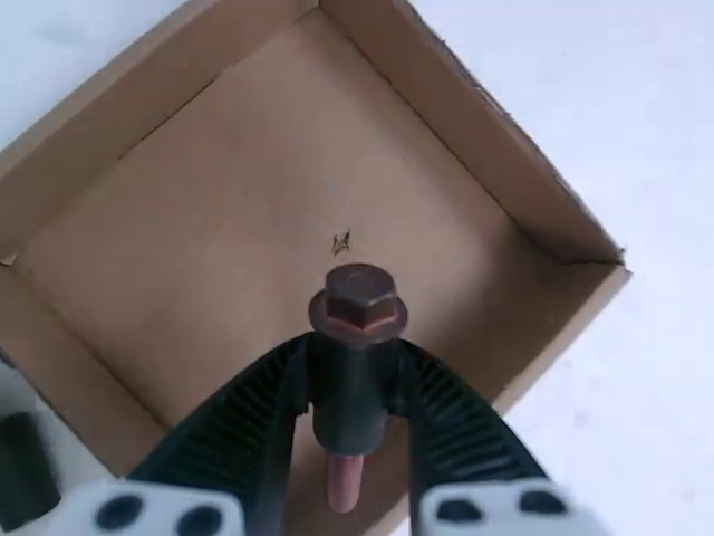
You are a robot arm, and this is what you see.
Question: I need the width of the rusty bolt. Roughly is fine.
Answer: 0.02 metres

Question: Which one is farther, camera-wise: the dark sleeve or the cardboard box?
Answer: The cardboard box

